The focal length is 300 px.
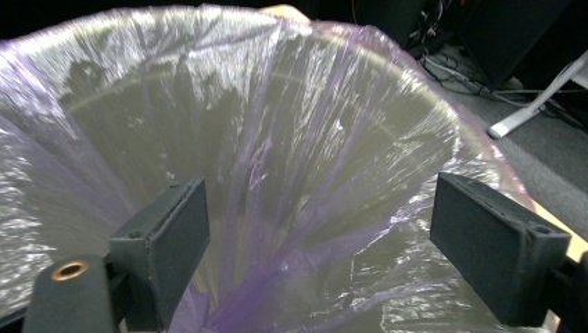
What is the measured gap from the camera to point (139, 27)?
0.142 m

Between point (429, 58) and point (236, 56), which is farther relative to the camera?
point (429, 58)

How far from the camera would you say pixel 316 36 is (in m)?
0.160

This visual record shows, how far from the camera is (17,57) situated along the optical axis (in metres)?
0.117

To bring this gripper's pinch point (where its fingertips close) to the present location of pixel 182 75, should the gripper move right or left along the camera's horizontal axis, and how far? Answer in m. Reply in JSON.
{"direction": "left", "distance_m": 0.064}

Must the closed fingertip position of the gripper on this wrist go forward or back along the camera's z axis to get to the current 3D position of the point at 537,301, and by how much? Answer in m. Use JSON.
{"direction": "back", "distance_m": 0.049}

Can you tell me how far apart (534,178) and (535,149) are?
0.685 ft

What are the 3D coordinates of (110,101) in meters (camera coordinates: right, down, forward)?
(-0.086, -0.030, 0.141)

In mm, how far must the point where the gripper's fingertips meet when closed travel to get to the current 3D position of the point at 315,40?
88

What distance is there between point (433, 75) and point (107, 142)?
1.878 m

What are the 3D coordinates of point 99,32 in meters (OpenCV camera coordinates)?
(-0.087, -0.060, 0.134)

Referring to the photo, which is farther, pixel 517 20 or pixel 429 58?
pixel 429 58

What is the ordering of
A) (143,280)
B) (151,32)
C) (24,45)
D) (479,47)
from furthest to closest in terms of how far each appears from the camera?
(479,47), (151,32), (24,45), (143,280)

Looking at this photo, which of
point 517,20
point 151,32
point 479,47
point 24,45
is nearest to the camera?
point 24,45

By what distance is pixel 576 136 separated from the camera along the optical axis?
5.158 feet

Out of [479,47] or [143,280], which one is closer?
[143,280]

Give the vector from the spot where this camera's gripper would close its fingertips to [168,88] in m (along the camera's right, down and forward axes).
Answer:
(-0.071, -0.046, 0.038)

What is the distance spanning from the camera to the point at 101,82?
0.449 ft

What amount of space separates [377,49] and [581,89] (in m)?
2.003

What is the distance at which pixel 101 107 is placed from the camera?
5.48 inches

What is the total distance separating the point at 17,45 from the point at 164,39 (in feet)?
0.183

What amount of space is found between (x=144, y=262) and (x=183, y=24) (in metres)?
0.129

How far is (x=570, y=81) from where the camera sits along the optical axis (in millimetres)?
1501

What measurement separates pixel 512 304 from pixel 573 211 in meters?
1.665

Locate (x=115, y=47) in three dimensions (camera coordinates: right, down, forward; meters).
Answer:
(-0.082, -0.055, 0.138)

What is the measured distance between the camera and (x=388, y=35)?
1.521 metres

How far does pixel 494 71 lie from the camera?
1.527m
